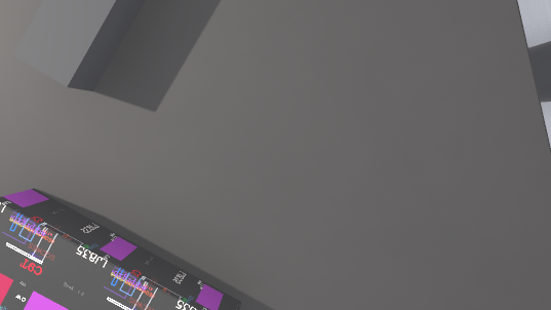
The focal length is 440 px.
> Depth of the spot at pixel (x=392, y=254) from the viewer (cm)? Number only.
25.4
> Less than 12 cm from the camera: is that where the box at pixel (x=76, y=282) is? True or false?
false
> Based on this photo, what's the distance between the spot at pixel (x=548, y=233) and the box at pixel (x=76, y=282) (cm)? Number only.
25.8
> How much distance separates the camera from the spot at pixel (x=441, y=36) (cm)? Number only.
24.5
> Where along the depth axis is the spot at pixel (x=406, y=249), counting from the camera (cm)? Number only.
25.4
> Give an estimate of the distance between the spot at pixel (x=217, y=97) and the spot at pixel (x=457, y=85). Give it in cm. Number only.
13.4
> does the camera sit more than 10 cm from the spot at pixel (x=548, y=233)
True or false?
true
